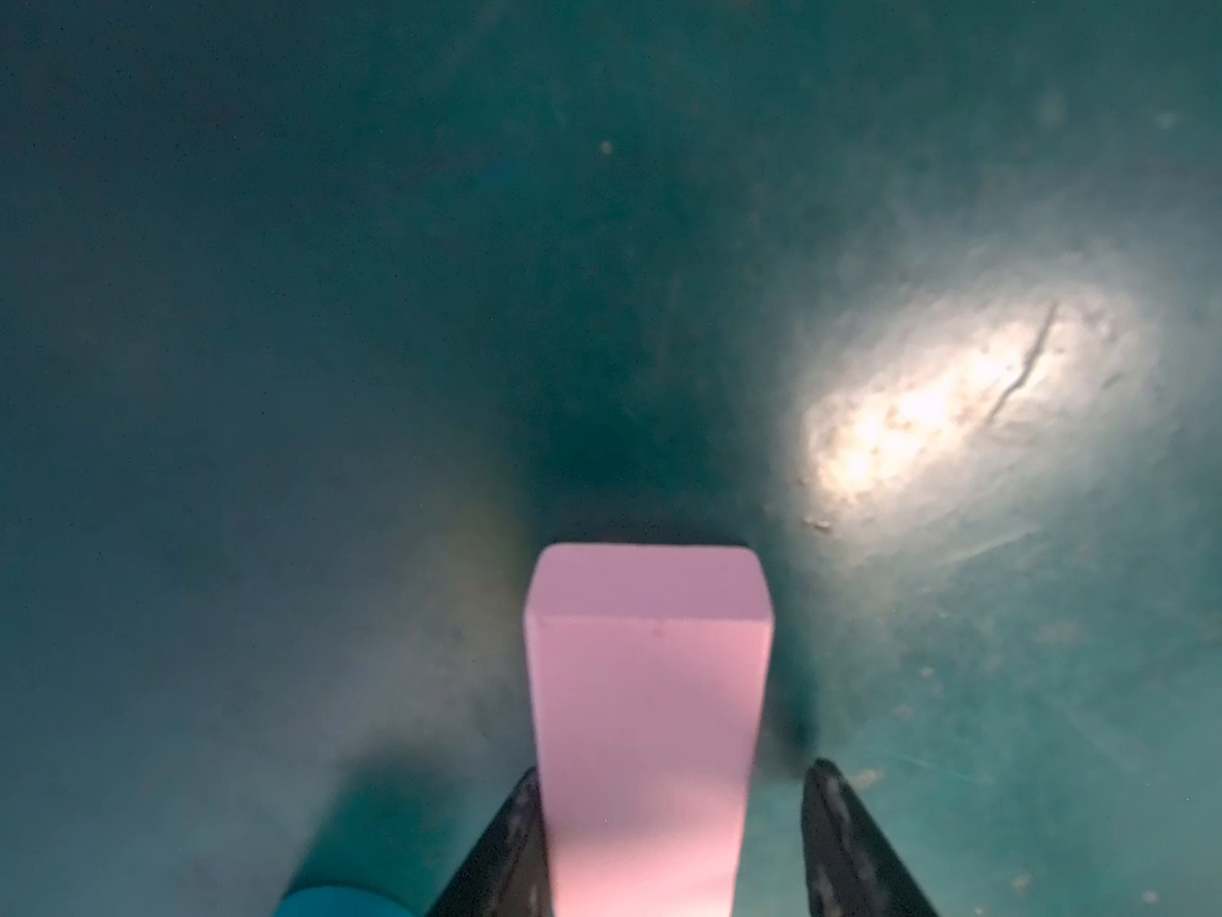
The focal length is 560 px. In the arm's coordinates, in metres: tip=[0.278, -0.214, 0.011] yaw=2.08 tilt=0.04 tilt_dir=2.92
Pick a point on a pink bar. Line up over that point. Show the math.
Pink bar: pixel (651, 695)
Spot straight below the gripper: (676, 781)
Error right in the picture: about -0.003 m
Error up in the picture: about 0.034 m
Picture right, in the arm's axes = (cos(yaw), sin(yaw)) = (cos(2.08), sin(2.08)) = (-0.487, 0.873)
Picture up, in the arm's axes = (-sin(yaw), cos(yaw)) = (-0.873, -0.487)
Move = error right * picture right + error up * picture up = -0.003 * (-0.487, 0.873) + 0.034 * (-0.873, -0.487) = (-0.028, -0.019) m
Target = tip + move = (0.278, -0.214) + (-0.028, -0.019) = (0.250, -0.233) m
Distance to move = sqrt((-0.028)^2 + (-0.019)^2) = 0.034 m
Lined up before the move (within 0.02 m)? 0.034 >= 0.02, so no
